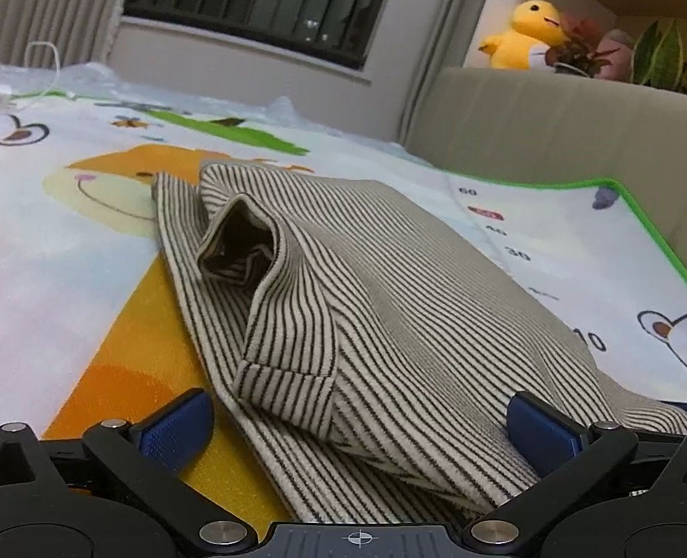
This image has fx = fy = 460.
### I'm wondering how far the yellow plush toy at (523, 35) is from point (490, 412). (in centimetres) A rough figure will do. Digits only.
146

### Which lies at a shorter distance from the camera: the yellow plush toy at (523, 35) or the beige padded headboard at (634, 158)?
beige padded headboard

### Which of these is closer to the viewer: point (597, 236) or point (508, 131)?
point (597, 236)

### closer to camera: point (490, 412) or point (581, 364)?
point (490, 412)

### Depth to point (70, 232), please. (in centimetres) A rough figure will do. Digits only.
21

### I'm wondering how far point (76, 16) is from the beige padded headboard at (634, 158). (in centimetres) A rough figure will do. Digits only.
223

